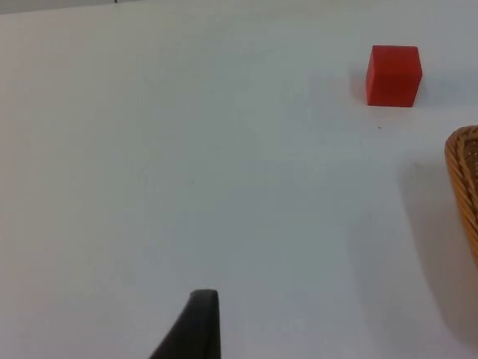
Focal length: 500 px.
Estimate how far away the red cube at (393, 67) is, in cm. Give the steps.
Physical size ≈ 6.5 cm
Endpoints: (392, 105), (395, 46)
Apparent size = sqrt((395 - 392)^2 + (105 - 46)^2) = 59 px
Distance = focal length * physical size / apparent size = 500 * 6.5 / 59 = 55.1 cm
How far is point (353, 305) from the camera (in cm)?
42.1
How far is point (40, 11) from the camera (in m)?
0.74
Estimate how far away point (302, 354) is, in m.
0.40
